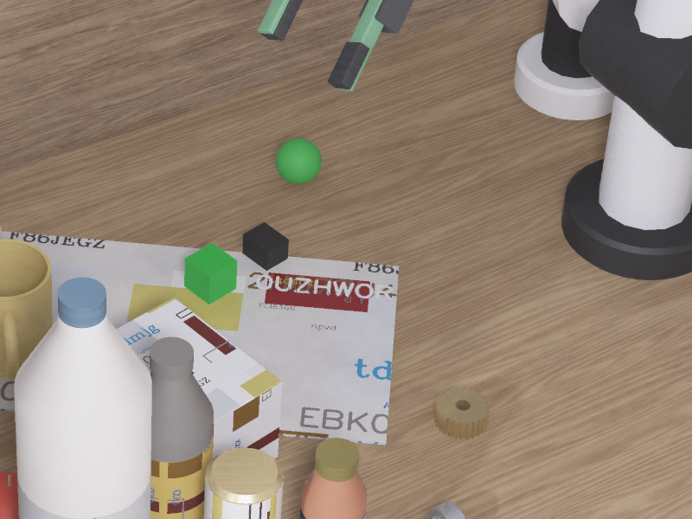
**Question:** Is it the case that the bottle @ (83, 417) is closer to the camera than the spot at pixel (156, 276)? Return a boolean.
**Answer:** True

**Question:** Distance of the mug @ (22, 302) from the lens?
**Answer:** The mug @ (22, 302) sits 6.0 feet from the camera.

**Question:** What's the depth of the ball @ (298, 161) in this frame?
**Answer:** From where the picture was taken, the ball @ (298, 161) is about 6.7 feet away.

